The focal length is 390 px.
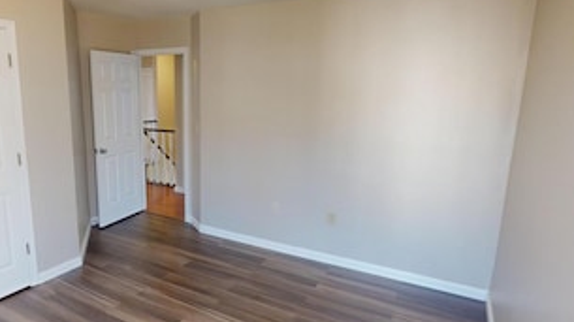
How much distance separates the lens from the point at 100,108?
397 centimetres

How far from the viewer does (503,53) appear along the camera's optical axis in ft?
9.96

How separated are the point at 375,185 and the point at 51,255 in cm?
279

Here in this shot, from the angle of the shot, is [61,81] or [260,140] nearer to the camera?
[61,81]

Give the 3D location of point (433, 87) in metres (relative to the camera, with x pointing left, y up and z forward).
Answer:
(-1.02, 0.55, 3.22)

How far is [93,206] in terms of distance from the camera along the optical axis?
13.6 ft

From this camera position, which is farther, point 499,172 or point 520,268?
point 499,172

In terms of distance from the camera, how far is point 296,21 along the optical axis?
3.53 meters

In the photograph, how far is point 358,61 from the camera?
11.1ft

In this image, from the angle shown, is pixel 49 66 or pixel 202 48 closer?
pixel 49 66

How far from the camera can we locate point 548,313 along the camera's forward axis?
1.69 m

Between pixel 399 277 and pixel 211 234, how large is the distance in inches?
75.2

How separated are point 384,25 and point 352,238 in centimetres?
179

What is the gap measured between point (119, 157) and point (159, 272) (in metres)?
1.75

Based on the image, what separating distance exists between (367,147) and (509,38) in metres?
1.18

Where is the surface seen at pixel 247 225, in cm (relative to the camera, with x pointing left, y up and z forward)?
(48, -68, 409)

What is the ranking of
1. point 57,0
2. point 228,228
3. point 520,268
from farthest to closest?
1. point 228,228
2. point 57,0
3. point 520,268

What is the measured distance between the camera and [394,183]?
11.3 feet

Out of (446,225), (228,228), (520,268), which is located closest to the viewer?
(520,268)

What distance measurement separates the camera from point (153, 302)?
9.21ft

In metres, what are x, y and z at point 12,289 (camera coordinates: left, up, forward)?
(2.15, -1.00, 2.65)

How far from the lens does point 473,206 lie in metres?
3.26

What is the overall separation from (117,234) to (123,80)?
1781 millimetres
